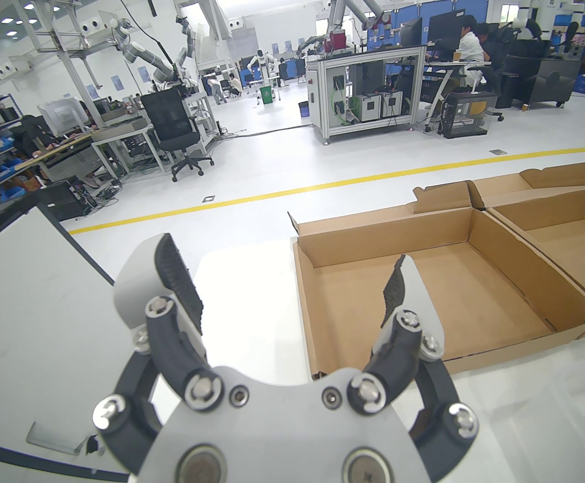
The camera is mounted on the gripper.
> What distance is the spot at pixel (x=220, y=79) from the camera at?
It's 5.42 m away.
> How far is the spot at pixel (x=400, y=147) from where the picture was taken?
The depth is 2.44 m.
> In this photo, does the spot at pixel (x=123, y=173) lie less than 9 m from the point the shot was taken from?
yes
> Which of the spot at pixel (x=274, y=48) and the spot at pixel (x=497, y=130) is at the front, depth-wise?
The spot at pixel (x=497, y=130) is closest.
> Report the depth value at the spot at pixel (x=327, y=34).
I'd say 2.60 m.
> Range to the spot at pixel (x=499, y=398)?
Looks like 0.21 m.
